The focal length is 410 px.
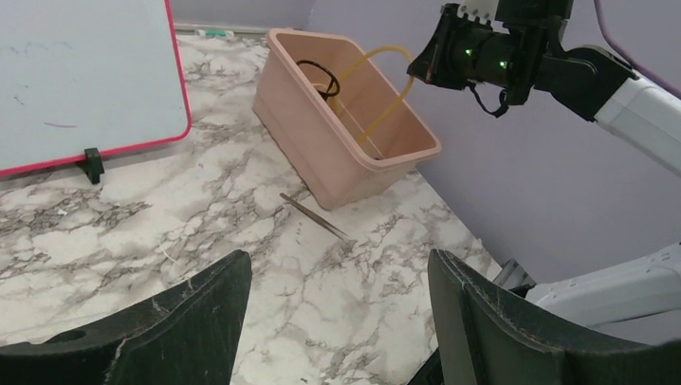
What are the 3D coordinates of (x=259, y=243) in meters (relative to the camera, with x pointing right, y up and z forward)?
(-0.110, -0.070, 0.567)

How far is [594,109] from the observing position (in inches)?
15.77

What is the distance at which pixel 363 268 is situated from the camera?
0.635 metres

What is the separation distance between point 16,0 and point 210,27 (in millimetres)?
440

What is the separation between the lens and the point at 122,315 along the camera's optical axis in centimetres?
8.7

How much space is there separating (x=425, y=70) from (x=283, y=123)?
0.248 metres

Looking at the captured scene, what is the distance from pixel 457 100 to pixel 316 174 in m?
0.377

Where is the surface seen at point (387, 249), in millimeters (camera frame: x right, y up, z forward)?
(80, -97, 689)

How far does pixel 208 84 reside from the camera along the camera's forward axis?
2.367 ft

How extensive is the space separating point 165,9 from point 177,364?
21.61 inches

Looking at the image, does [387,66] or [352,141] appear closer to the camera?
[352,141]

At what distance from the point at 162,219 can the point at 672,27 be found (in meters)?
0.784

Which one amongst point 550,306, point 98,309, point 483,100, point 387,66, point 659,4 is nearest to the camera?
point 98,309

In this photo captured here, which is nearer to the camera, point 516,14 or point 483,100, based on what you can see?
point 516,14

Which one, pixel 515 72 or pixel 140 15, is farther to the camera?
pixel 140 15

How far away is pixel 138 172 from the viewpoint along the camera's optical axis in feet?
1.773

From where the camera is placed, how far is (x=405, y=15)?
87.2cm

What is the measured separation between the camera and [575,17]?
0.677 metres

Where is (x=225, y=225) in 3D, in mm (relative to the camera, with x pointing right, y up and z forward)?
(-154, -44, 558)

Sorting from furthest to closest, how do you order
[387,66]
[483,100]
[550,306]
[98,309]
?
[387,66], [483,100], [550,306], [98,309]

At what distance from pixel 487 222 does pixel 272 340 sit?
1.855 ft

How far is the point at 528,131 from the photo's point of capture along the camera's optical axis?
77.0cm

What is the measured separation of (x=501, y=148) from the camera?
0.813m
